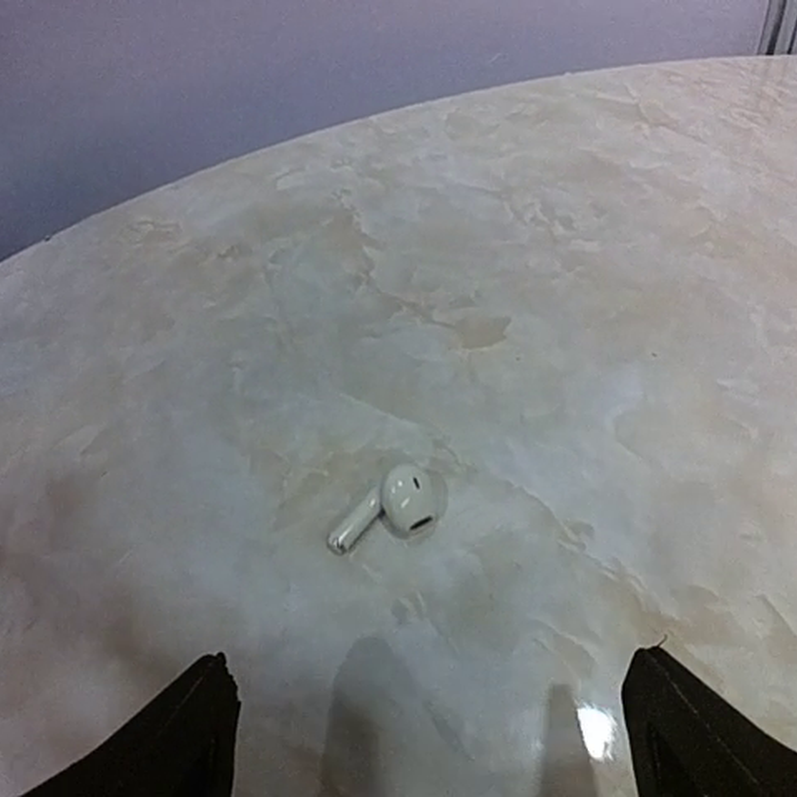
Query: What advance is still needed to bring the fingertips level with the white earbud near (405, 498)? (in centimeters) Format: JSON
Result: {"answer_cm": 6.0}
